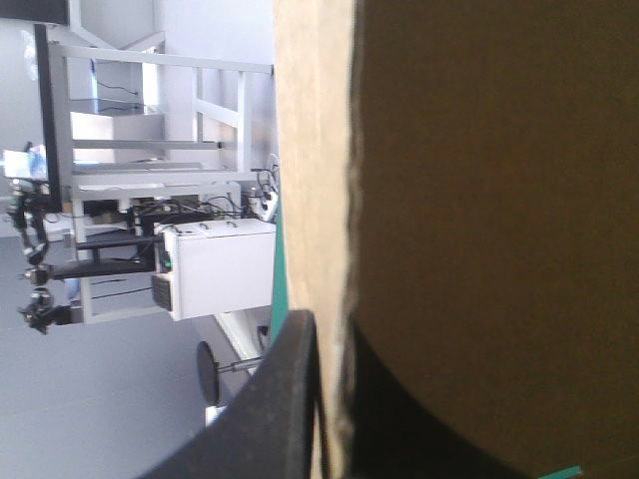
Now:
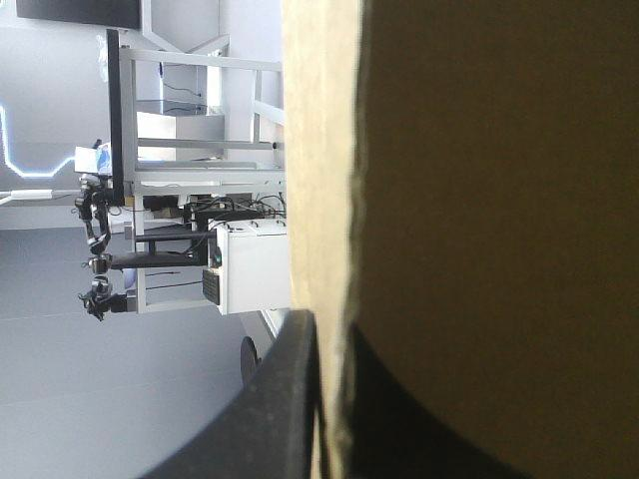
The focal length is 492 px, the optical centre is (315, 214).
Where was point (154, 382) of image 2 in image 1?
[105, 395]
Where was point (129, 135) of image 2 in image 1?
[63, 136]
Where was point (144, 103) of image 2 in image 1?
[76, 102]
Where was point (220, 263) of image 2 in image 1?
[170, 268]
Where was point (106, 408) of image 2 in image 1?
[54, 426]
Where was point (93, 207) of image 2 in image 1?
[27, 214]
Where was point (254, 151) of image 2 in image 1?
[197, 151]
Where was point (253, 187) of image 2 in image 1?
[199, 188]
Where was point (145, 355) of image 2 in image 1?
[93, 368]
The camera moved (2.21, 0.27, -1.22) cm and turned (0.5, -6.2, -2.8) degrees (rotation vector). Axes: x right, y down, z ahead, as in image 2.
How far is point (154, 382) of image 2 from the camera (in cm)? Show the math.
Match in image 1: (105, 395)
Lens distortion: small
Corrected for the turn = (105, 395) rotated by (-0.5, 6.2, 2.8) degrees = (157, 384)
Disparity in x = 157 - 154 = 3 px, too small to triangulate
Estimated depth ≈ 299.2 cm
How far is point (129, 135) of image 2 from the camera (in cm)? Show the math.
Match in image 1: (63, 136)
Lens distortion: small
Corrected for the turn = (63, 136) rotated by (-0.5, 6.2, 2.8) degrees = (131, 134)
Disparity in x = 131 - 129 = 2 px, too small to triangulate
Estimated depth ≈ 251.2 cm
